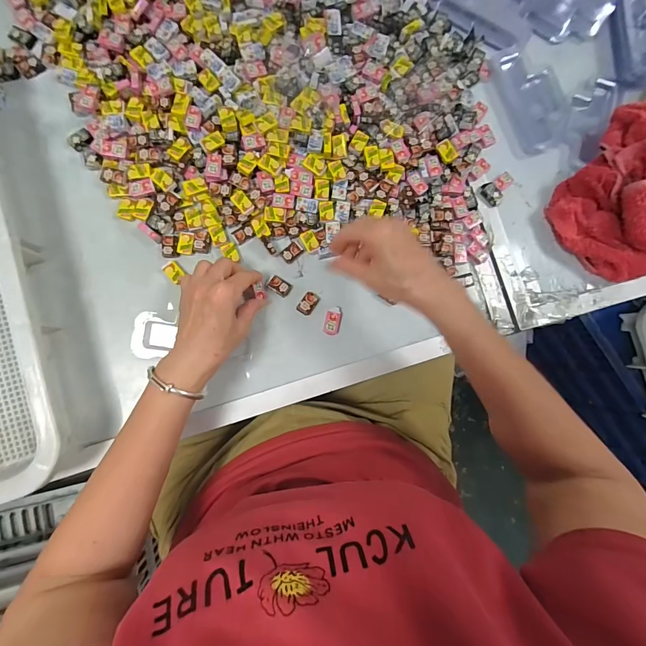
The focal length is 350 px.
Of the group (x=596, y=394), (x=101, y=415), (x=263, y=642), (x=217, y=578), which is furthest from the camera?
(x=596, y=394)

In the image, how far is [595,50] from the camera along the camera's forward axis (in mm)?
483

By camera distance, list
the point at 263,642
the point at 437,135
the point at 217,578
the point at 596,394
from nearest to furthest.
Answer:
the point at 263,642 < the point at 217,578 < the point at 437,135 < the point at 596,394

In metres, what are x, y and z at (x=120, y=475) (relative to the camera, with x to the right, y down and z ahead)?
(-0.169, 0.128, 0.296)

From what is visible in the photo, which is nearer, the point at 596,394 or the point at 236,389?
the point at 236,389

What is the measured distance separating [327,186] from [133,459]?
354mm

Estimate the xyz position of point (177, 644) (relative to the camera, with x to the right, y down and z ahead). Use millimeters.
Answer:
(-80, 176, 194)

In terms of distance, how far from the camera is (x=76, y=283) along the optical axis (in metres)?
0.41

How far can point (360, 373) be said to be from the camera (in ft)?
1.43

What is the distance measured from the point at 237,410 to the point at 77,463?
6.93 inches

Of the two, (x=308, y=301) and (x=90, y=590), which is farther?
(x=308, y=301)

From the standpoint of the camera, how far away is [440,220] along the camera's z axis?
0.44m

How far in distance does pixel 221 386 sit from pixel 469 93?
0.49 meters

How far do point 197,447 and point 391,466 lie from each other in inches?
9.93

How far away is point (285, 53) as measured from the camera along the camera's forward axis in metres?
0.43

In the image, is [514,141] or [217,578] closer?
[217,578]

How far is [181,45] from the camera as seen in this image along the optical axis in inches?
16.67

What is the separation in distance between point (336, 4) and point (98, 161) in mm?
352

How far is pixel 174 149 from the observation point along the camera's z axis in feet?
1.38

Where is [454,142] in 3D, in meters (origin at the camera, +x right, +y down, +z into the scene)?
(0.165, -0.227, 0.445)

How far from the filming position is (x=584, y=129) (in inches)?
18.93

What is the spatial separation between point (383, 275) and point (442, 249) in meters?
0.15

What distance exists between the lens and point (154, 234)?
16.19 inches
